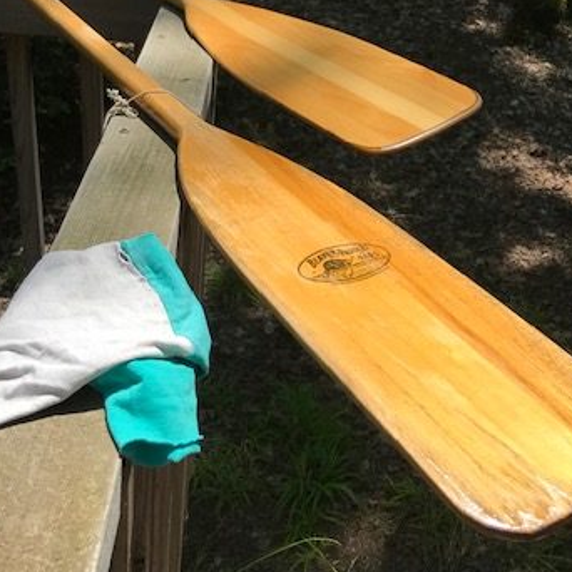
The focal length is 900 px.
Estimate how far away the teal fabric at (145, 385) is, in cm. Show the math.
Endpoints: (156, 238), (131, 463)
Real size: about 21.1 cm
Size in pixels = sqrt((156 - 131)^2 + (463 - 238)^2) = 226 px
Depth = focal length * real size / size in pixels = 900 * 21.1 / 226 = 84.0 cm
